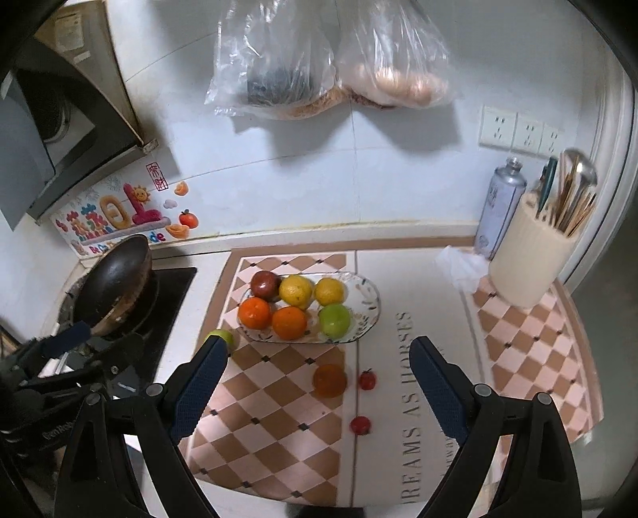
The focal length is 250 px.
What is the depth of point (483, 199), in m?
0.470
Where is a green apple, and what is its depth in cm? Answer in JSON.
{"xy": [335, 319], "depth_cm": 39.9}
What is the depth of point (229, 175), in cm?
48.5
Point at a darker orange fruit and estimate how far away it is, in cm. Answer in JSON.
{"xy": [289, 320], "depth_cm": 40.8}
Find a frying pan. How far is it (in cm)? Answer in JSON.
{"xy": [111, 288], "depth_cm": 51.7}
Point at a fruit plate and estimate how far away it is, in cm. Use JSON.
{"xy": [362, 303], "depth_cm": 46.2}
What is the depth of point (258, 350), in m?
0.438
